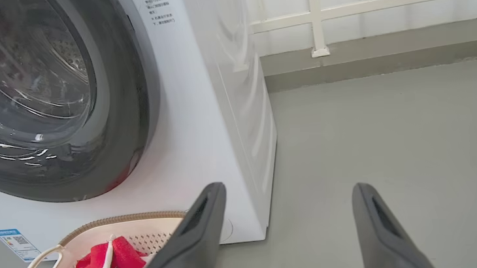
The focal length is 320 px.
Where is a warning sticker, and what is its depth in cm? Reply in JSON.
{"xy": [10, 236], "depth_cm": 71.4}
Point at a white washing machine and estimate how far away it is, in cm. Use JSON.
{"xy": [62, 79], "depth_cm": 52.4}
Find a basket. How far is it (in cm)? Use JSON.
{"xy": [146, 229], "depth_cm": 64.8}
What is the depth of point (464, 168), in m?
0.765
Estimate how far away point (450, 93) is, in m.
1.053
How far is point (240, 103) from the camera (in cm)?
61.7
